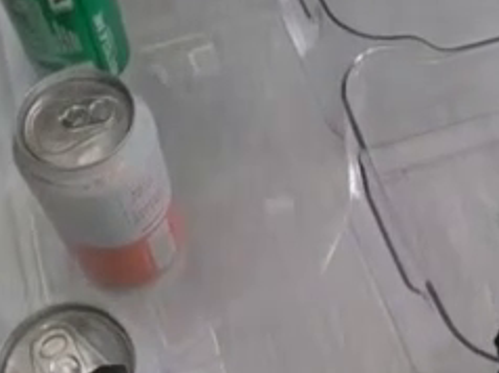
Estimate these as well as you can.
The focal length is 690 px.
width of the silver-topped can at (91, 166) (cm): 5.9
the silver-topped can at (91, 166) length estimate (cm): 11.8
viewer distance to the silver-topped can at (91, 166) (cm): 29.2
